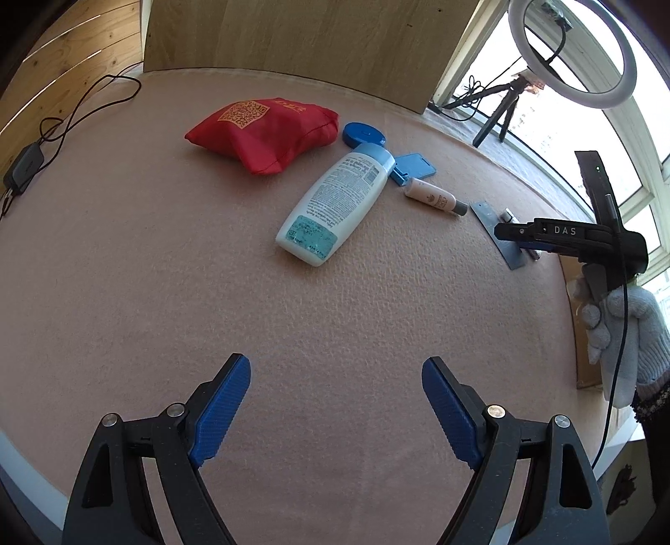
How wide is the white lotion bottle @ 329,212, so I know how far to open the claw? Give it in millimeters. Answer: 45 mm.
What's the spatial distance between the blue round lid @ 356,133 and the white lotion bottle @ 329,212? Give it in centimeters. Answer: 14.3 cm.
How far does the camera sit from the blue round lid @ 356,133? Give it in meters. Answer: 0.250 m.
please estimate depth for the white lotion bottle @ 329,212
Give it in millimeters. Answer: 174 mm.
